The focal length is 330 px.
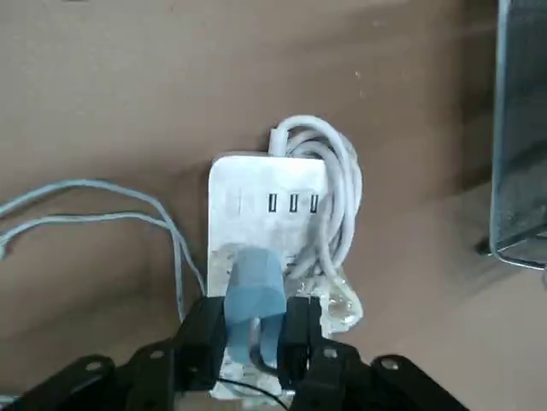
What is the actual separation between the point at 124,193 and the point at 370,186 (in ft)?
0.63

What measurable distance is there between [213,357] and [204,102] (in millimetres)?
160

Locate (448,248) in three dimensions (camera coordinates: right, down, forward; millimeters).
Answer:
(180, 42, 345)

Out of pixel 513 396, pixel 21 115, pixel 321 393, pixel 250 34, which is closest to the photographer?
pixel 321 393

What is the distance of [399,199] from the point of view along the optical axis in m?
0.30

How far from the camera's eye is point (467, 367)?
42.1cm

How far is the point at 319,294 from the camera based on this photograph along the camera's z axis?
219 mm

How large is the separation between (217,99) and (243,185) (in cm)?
6.0

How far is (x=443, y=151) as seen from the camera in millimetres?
306

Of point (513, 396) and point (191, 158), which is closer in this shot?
point (191, 158)

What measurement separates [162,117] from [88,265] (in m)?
0.10

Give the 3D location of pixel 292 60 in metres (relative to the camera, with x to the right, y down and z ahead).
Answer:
(0.011, -0.103, 0.228)

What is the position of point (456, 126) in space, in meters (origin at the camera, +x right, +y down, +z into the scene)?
(0.168, -0.077, 0.305)

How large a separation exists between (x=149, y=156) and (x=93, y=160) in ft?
0.10

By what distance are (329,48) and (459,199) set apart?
20.4 centimetres

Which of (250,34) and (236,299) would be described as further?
(250,34)

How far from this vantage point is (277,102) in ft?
0.76

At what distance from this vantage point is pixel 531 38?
0.25m

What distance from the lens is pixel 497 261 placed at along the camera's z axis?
1.262 feet

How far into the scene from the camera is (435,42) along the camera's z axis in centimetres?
27.1

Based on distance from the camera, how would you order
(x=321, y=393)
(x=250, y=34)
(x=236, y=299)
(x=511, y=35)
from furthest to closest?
1. (x=511, y=35)
2. (x=250, y=34)
3. (x=236, y=299)
4. (x=321, y=393)

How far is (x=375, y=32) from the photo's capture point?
0.25 metres

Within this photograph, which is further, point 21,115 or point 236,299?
point 21,115
